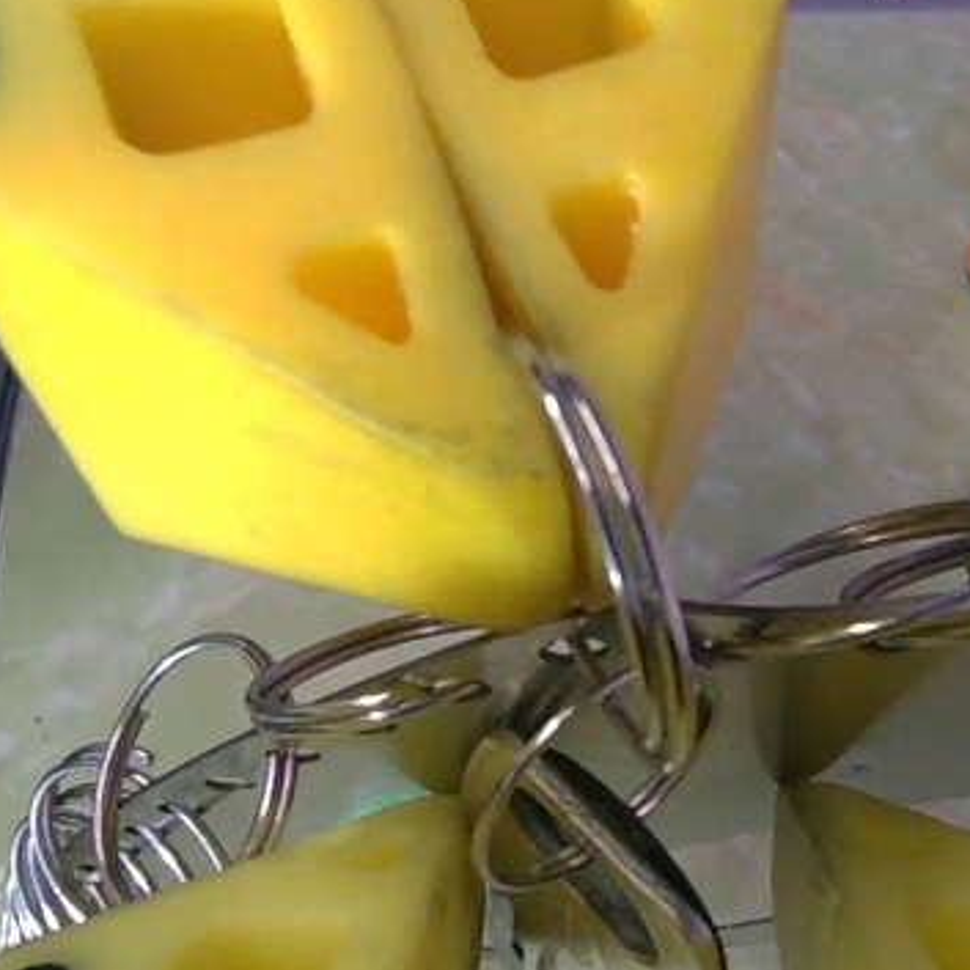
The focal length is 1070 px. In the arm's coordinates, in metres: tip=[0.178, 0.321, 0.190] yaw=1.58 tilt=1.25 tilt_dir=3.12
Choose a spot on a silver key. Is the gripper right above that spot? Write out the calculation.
Silver key: pixel (616, 941)
Going straight down, the gripper lands at: (629, 841)
Offset right in the picture ~ 0.000 m
Offset up in the picture ~ -0.005 m
Picture right, in the arm's axes = (cos(yaw), sin(yaw)) = (cos(1.58), sin(1.58)) = (-0.009, 1.000)
Picture up, in the arm's axes = (-sin(yaw), cos(yaw)) = (-1.000, -0.009)
Move = offset right * picture right + offset up * picture up = 0.000 * (-0.009, 1.000) + (-0.005) * (-1.000, -0.009) = (0.005, 0.000) m
New position = tip + move = (0.178, 0.321) + (0.005, 0.000) = (0.183, 0.321) m
Distance to move = sqrt(0.005**2 + 0.000**2) = 0.005 m
Lined up (within 0.02 m)? 0.005 < 0.02, so yes
